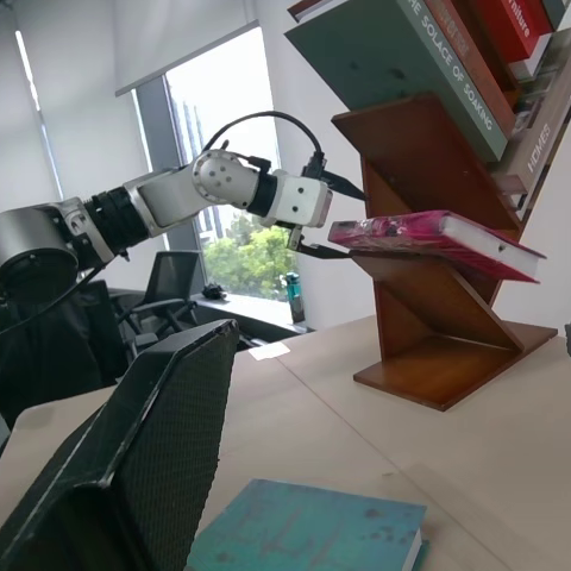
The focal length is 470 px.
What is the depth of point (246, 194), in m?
0.487
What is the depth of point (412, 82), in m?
0.482
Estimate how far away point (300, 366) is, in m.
0.732
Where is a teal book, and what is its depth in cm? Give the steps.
Location: (280, 526)
Edge pixels: (209, 525), (420, 525)
Size in the image = 420 − 209 = 211 px
True size ≈ 16.4 cm
Distance = focal length × true size / size in the image = 470 × 16.4 / 211 = 36.5 cm
